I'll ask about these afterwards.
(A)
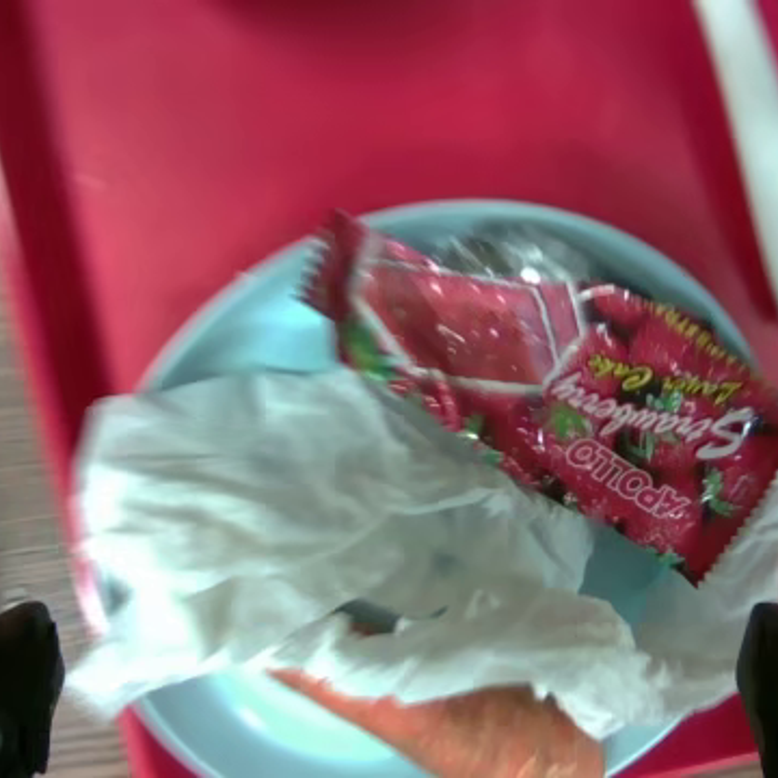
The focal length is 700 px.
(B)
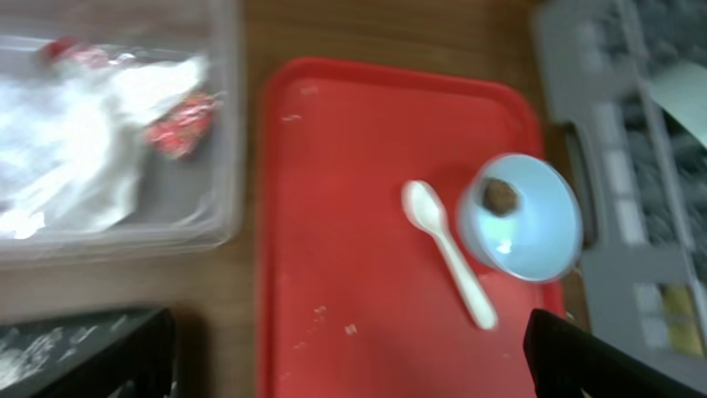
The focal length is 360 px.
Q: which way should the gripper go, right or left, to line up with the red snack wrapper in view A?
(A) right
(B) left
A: A
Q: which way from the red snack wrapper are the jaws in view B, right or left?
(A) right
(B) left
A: A
